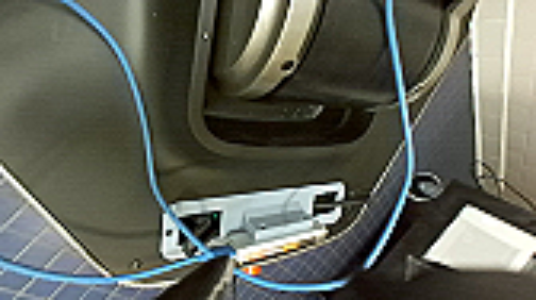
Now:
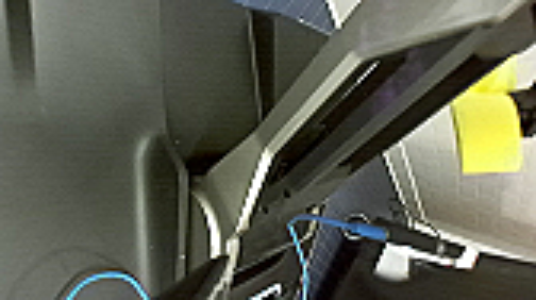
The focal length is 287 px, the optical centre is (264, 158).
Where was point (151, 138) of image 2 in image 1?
out of view
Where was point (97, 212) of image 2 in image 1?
out of view
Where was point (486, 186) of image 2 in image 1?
out of view
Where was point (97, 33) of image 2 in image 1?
out of view
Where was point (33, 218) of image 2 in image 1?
out of view
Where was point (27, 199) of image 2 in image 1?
out of view
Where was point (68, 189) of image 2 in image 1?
out of view
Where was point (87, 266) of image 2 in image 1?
out of view
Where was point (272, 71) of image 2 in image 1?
out of view
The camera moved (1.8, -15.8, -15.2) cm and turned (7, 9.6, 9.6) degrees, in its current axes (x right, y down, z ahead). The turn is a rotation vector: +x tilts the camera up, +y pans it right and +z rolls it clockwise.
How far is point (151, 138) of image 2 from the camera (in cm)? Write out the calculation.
Match in image 1: out of view, so can't triangulate
Depth by eye ≈ 31.6 cm
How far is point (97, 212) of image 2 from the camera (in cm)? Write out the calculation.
Match in image 1: out of view, so can't triangulate
Depth by eye ≈ 28.9 cm
